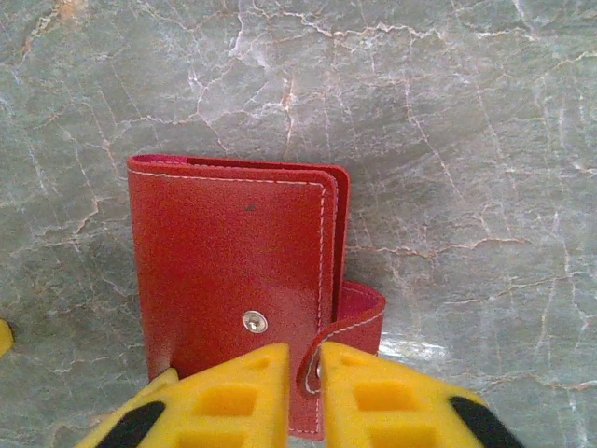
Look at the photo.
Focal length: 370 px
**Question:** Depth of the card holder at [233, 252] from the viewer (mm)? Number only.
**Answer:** 115

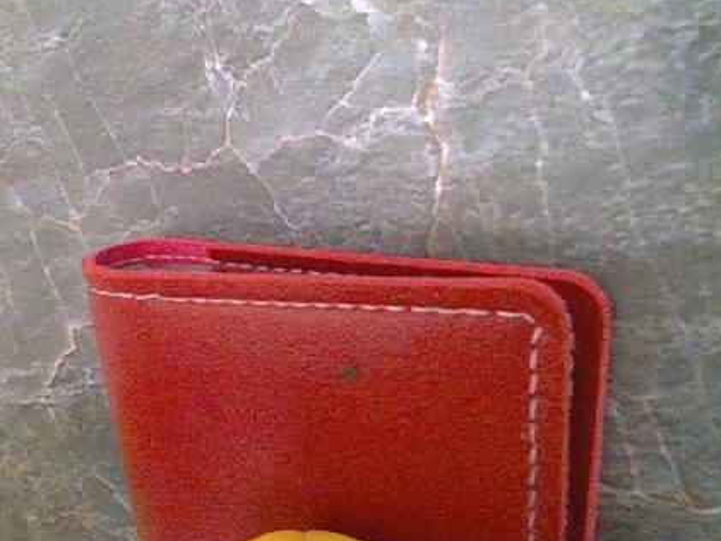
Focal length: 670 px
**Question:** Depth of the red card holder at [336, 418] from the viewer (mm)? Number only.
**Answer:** 86

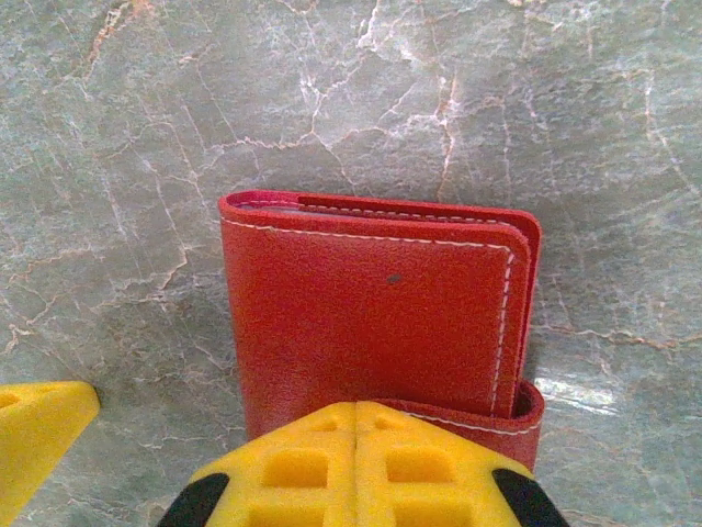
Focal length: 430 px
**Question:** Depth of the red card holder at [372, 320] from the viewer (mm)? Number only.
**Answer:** 94

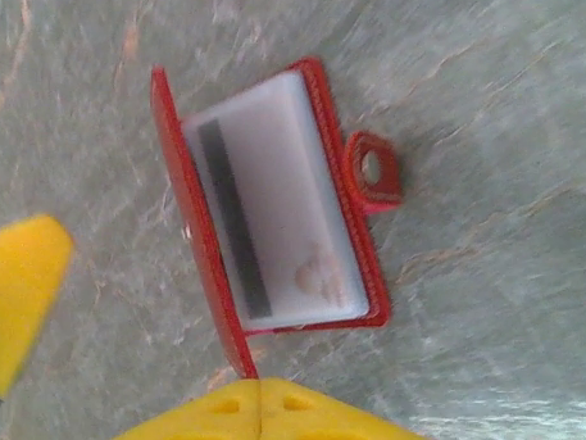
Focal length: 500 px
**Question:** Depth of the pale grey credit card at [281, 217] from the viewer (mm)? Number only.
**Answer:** 195

